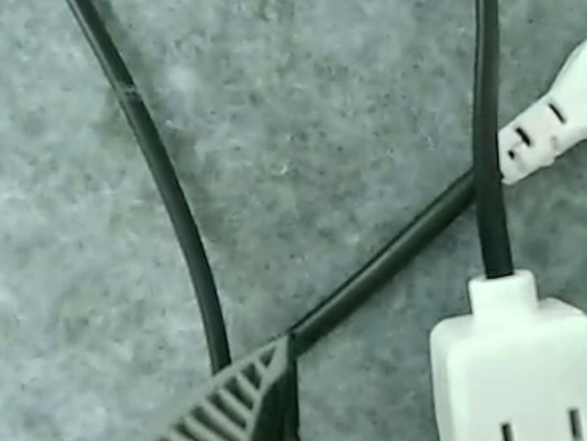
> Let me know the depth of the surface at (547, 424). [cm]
~12.0 centimeters.
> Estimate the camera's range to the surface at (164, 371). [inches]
~5.5 inches.
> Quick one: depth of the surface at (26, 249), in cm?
~14.0 centimeters.
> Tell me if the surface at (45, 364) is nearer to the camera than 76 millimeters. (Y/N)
N.
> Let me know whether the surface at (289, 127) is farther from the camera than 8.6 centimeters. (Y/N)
Y.
